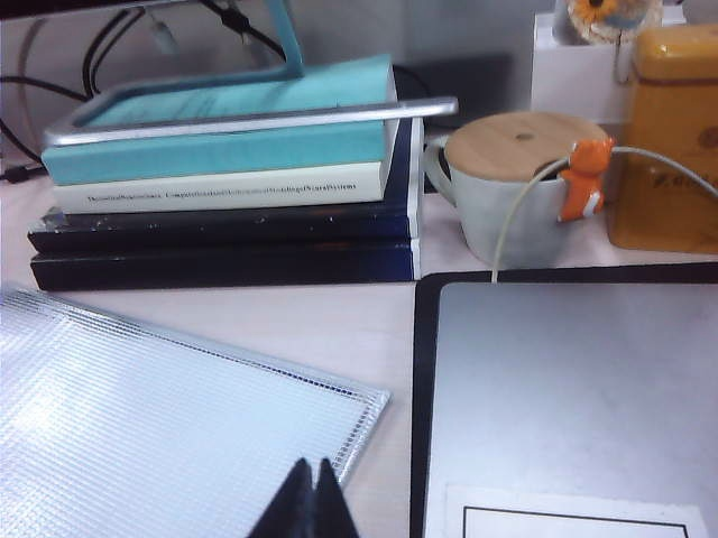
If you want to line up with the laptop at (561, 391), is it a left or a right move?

right

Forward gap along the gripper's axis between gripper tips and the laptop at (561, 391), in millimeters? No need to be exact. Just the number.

108

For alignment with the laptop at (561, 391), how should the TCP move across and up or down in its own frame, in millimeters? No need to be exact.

right 95; down 87

